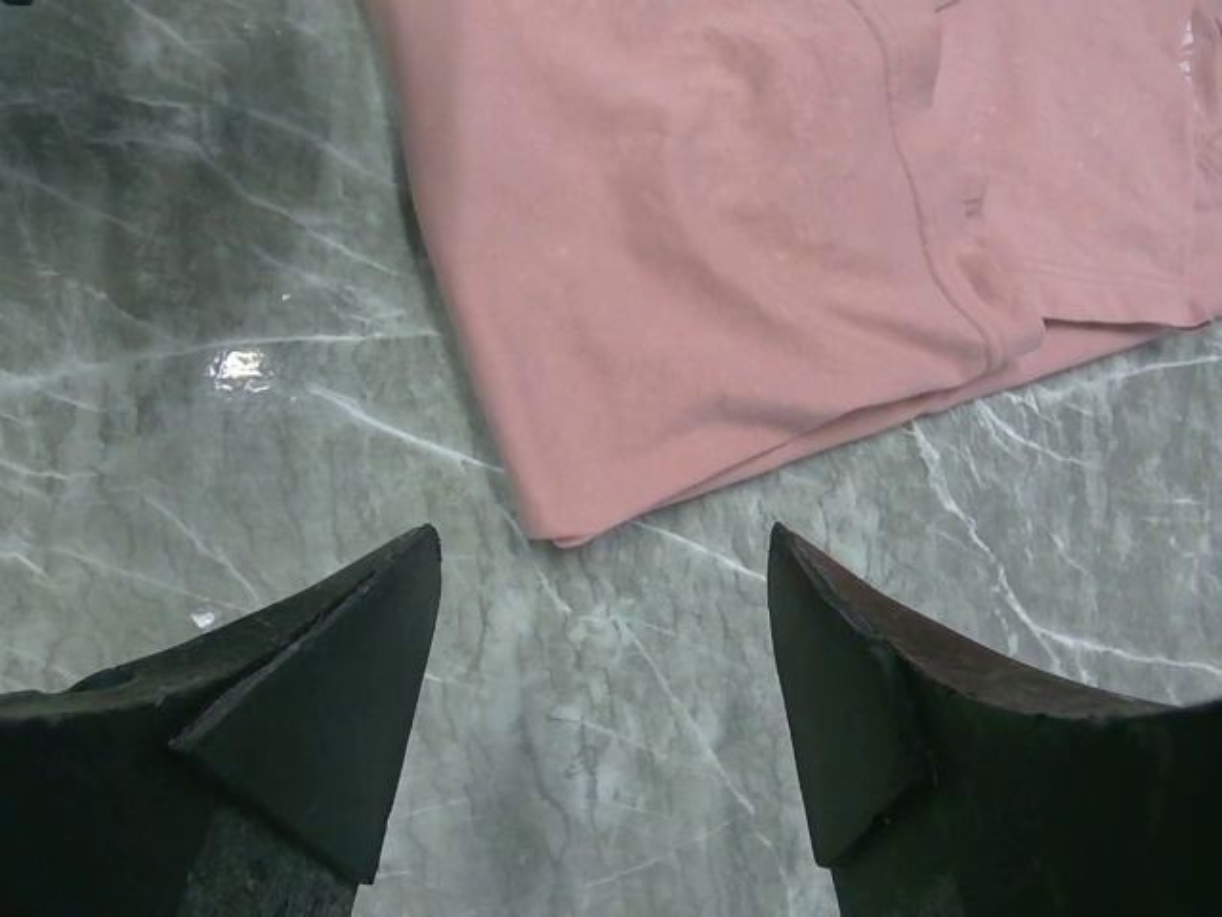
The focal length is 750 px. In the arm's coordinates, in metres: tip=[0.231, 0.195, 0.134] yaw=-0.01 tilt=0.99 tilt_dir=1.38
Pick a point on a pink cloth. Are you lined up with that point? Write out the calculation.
Pink cloth: pixel (739, 237)
Spot straight below the gripper: (530, 536)
Offset right in the image ~ 0.074 m
Offset up in the image ~ 0.108 m
Image right, in the arm's axes = (cos(yaw), sin(yaw)) = (cos(-0.01), sin(-0.01)) = (1.000, -0.010)
Image up, in the arm's axes = (-sin(yaw), cos(yaw)) = (0.010, 1.000)
Move = offset right * image right + offset up * image up = 0.074 * (1.000, -0.010) + 0.108 * (0.010, 1.000) = (0.075, 0.107) m
Goal = tip + move = (0.231, 0.195) + (0.075, 0.107) = (0.306, 0.302) m
Distance to move = sqrt(0.075**2 + 0.107**2) = 0.131 m
Lined up (within 0.02 m)? 0.131 >= 0.02, so no
